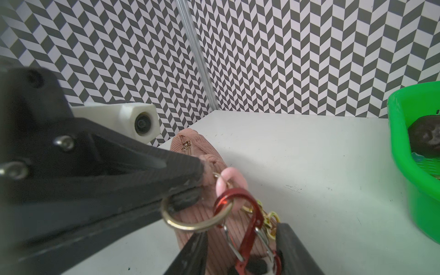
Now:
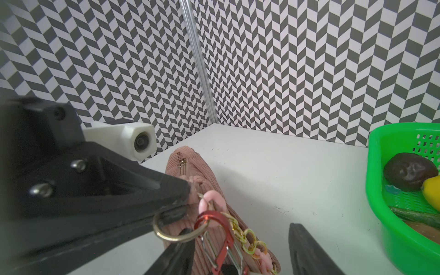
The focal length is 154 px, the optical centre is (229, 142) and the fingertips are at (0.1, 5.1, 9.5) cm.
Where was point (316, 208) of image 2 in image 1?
[331, 184]
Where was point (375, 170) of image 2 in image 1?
[401, 132]
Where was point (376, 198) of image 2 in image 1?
[406, 160]
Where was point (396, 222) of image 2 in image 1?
[433, 182]
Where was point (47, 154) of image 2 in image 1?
[21, 131]
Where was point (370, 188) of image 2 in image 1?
[398, 151]
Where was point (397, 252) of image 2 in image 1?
[430, 218]
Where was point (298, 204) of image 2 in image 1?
[311, 181]
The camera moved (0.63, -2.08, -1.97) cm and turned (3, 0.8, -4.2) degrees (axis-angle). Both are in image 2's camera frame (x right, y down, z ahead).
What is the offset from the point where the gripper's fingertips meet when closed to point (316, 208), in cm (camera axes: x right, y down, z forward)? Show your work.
Match in image 1: (331, 184)
Lens distortion: small
Without the rotation = (331, 184) rotated by (-3, -0.8, 4.2) degrees = (326, 200)
Shift in x = 326 - 316 = 10 px
Pixels from centre = 326 - 229 = 97 px
Depth = (focal length * move right - pixels from centre * move ahead) / shift = (154 * 0.63 - 97 * (-1.97)) / 10 = (97.02 - (-191.09)) / 10 = 288.11 / 10 = 28.8 cm
Right of the camera ~ 16.2 cm
Down from the camera ~ 11.5 cm
From the fingertips = (right, down, depth) - fingertips = (16.2, 11.5, 28.8) - (0.1, 5.1, 9.5) = (16.1, 6.4, 19.3) cm
Between the fingers? no
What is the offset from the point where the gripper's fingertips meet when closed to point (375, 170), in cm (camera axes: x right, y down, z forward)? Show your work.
Match in image 1: (401, 132)
Lens distortion: small
Without the rotation = (401, 132) rotated by (-3, -0.8, 4.2) degrees = (396, 153)
Shift in x = 396 - 375 = 21 px
Pixels from centre = 396 - 229 = 167 px
Depth = (focal length * move right - pixels from centre * move ahead) / shift = (154 * 0.63 - 167 * (-1.97)) / 21 = (97.02 - (-328.99)) / 21 = 426.01 / 21 = 20.3 cm
Right of the camera ~ 19.3 cm
Down from the camera ~ 3.4 cm
From the fingertips = (right, down, depth) - fingertips = (19.3, 3.4, 20.3) - (0.1, 5.1, 9.5) = (19.2, -1.7, 10.8) cm
Between the fingers? no
